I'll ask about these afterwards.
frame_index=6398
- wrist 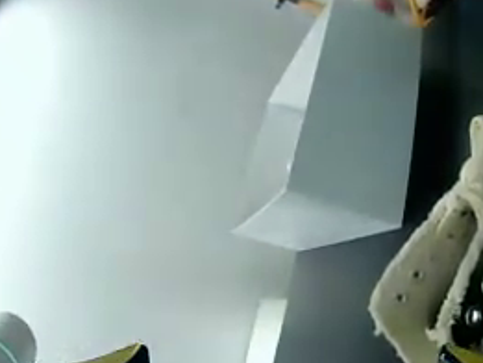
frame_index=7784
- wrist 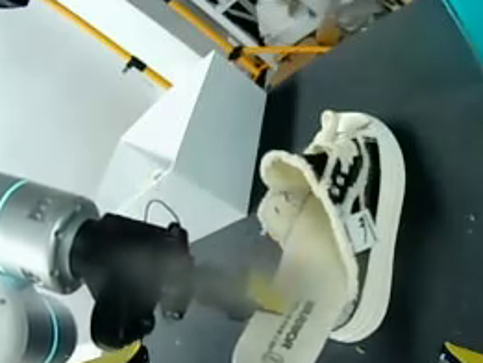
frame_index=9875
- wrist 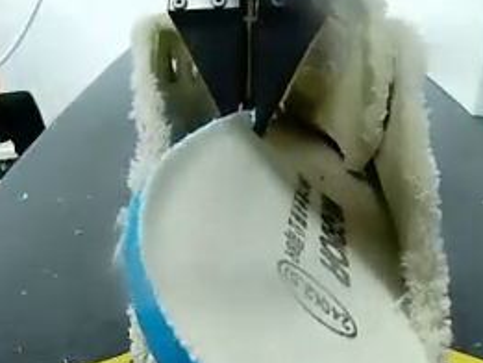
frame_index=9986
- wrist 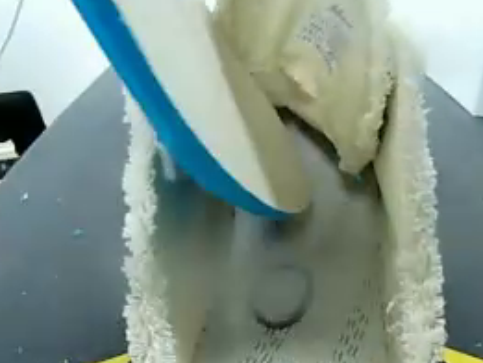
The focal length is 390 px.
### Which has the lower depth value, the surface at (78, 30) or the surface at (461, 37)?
The surface at (461, 37)

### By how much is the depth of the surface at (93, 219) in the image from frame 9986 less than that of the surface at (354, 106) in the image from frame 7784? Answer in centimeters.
33cm

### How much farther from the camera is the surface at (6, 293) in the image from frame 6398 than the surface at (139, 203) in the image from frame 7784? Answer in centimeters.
81cm

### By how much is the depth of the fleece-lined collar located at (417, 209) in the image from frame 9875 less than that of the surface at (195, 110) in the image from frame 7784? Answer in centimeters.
51cm

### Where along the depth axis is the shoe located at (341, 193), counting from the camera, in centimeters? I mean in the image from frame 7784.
35cm

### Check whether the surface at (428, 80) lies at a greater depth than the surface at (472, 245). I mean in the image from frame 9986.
Yep

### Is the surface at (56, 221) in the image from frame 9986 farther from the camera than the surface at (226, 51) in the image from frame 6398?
Nope

